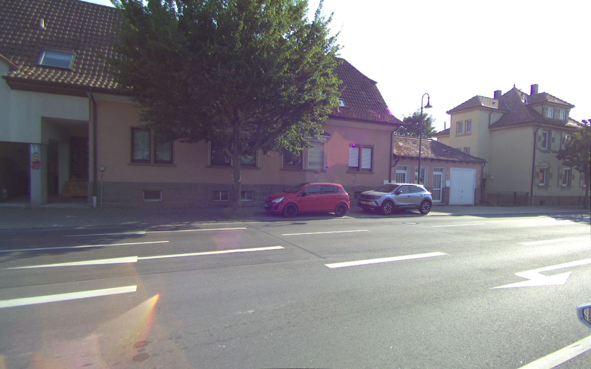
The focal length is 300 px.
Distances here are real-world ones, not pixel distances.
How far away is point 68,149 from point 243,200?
9482 mm

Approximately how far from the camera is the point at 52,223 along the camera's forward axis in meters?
9.29

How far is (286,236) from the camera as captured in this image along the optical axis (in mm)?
8050

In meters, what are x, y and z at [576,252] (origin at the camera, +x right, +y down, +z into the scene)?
(6.39, 1.45, 6.93)

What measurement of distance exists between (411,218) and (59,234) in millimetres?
12024

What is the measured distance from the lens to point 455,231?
9631 mm

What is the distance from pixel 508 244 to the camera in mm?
7700

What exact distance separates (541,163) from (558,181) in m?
3.24

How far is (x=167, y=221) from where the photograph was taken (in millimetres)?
10585

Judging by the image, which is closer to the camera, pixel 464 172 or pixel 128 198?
pixel 128 198

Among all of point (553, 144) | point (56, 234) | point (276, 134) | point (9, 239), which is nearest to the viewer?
point (9, 239)

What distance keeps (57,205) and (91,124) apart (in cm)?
346

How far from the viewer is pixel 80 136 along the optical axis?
1594cm

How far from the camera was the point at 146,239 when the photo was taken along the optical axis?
24.0ft

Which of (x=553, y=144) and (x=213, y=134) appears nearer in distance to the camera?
(x=213, y=134)

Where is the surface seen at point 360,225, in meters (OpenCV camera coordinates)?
(2.20, 1.30, 10.64)

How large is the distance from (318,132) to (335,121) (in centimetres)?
144

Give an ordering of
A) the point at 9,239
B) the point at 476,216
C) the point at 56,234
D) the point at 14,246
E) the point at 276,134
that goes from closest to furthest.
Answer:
the point at 14,246 < the point at 9,239 < the point at 56,234 < the point at 276,134 < the point at 476,216

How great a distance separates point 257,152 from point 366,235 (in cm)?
887

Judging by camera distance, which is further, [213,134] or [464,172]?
[464,172]

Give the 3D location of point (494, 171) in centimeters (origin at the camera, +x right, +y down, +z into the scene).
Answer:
(1764, -131, 2713)

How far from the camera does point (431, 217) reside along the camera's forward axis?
529 inches

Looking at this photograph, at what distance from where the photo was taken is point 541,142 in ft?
85.9
